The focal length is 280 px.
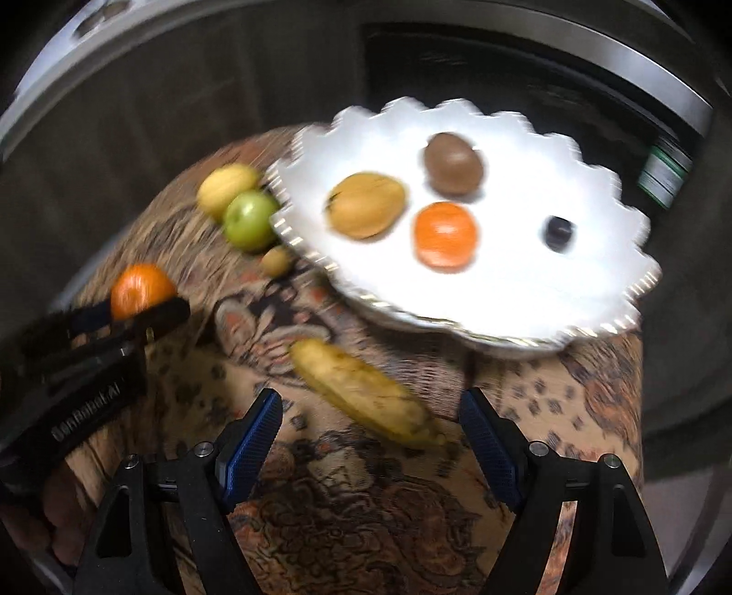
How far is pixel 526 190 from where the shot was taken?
0.740 feet

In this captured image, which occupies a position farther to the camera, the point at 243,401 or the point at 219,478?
the point at 243,401

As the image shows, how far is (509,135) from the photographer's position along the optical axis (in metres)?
0.225

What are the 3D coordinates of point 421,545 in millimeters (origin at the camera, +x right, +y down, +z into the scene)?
(26, 117, 106)

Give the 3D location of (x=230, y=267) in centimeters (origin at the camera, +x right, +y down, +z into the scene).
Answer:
(-11.4, -3.8, 21.0)

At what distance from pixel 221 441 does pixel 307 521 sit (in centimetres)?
7.9

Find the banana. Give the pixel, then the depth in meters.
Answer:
(366,394), 0.130 meters

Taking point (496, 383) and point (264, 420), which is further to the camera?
point (496, 383)

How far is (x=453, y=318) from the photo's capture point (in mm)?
168

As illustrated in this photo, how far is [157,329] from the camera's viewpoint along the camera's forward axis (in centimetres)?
11.2

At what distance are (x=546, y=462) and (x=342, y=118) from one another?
288 millimetres

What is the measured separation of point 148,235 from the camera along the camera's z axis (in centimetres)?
25.1

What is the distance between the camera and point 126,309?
0.364ft

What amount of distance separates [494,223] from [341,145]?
0.151 meters

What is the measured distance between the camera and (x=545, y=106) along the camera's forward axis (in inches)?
9.61

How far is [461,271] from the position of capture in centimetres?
18.6

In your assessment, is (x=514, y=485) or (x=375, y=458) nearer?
(x=514, y=485)

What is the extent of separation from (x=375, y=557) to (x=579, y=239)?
265 millimetres
